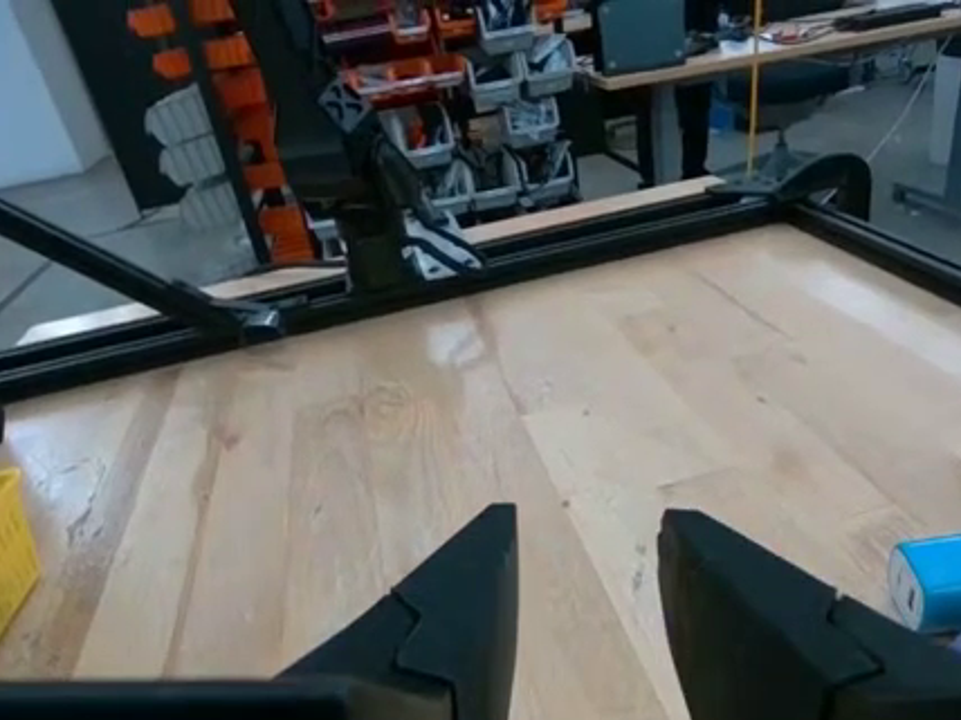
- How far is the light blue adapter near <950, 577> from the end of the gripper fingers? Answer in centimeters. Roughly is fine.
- 21 cm away.
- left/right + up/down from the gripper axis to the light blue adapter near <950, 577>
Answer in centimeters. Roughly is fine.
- Move 14 cm to the right and 9 cm down.
